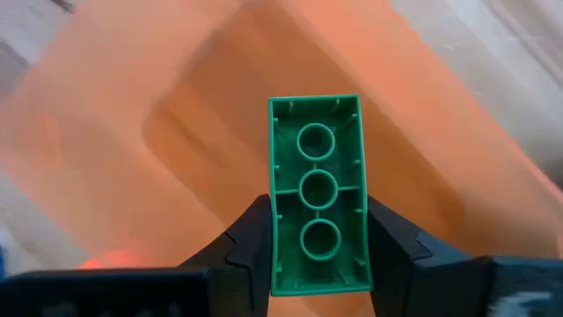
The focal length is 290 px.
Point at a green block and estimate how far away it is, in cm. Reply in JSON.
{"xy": [318, 166], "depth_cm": 9.8}
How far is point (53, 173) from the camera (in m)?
0.17
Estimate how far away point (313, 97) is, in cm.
9.6
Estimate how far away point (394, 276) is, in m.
0.07
